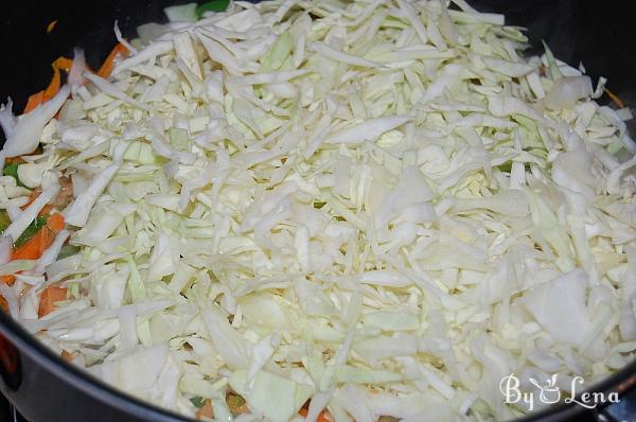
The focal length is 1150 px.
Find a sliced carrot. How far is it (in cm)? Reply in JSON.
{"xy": [52, 84], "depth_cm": 54.8}
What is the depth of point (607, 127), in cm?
54.1
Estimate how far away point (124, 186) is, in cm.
50.0
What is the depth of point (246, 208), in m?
0.485
